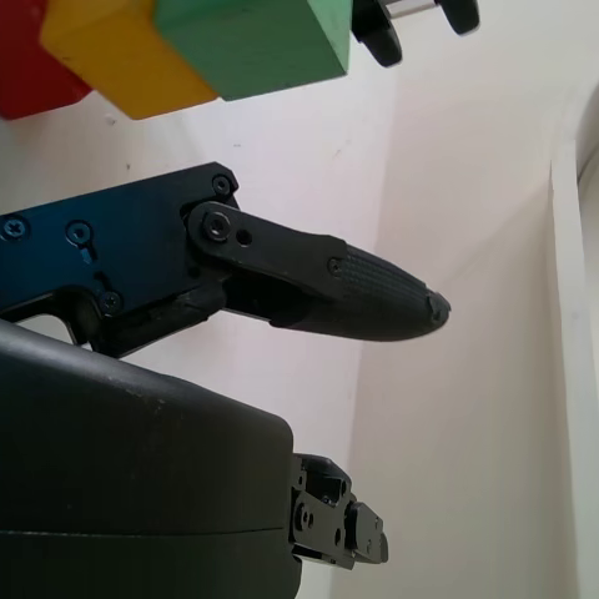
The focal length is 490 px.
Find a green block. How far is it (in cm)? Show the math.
Pixel: (248, 46)
Edges: (177, 49), (348, 49)
Span in pixels = 348 − 177 = 171 px
Real span ≈ 6.0 cm
Depth = focal length × real span ÷ span in pixels = 490 × 6.0 ÷ 171 = 17.2 cm
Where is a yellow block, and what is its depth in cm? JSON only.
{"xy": [107, 40], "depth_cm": 17.1}
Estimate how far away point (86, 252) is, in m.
0.08
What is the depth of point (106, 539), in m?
0.06
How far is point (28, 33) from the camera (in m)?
0.18
